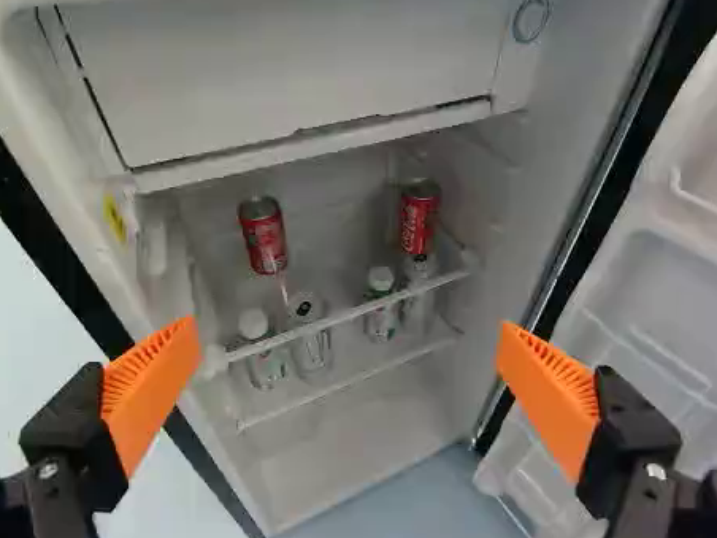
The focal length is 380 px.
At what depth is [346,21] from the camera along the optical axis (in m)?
0.26

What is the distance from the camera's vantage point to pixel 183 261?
1.473 ft

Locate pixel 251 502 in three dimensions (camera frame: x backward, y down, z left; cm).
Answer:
(-53.0, 31.6, 14.4)

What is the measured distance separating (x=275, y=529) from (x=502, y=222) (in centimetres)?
59.2

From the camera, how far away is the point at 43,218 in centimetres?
20.0

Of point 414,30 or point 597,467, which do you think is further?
point 414,30

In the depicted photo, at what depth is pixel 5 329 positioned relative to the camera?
0.94m

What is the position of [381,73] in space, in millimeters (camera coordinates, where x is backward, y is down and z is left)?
(-304, -161, -20)

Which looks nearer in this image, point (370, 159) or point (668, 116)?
point (668, 116)

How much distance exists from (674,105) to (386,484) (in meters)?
0.70

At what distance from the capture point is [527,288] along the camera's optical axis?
1.626ft

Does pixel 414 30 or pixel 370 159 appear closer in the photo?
pixel 414 30

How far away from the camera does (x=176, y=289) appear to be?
387 mm

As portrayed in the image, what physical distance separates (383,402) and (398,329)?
21.3cm

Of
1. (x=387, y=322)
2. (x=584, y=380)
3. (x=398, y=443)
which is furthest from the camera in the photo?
(x=398, y=443)

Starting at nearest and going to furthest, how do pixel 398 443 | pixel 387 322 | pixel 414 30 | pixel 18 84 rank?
pixel 18 84, pixel 414 30, pixel 387 322, pixel 398 443

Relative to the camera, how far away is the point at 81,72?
0.22 meters

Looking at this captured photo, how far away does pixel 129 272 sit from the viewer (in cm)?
25.0

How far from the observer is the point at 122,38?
215 mm

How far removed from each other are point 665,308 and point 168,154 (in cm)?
40.8

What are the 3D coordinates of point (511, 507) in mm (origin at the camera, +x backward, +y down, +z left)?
(-676, 409, -264)

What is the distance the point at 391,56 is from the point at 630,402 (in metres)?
0.28

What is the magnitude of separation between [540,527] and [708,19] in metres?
0.68
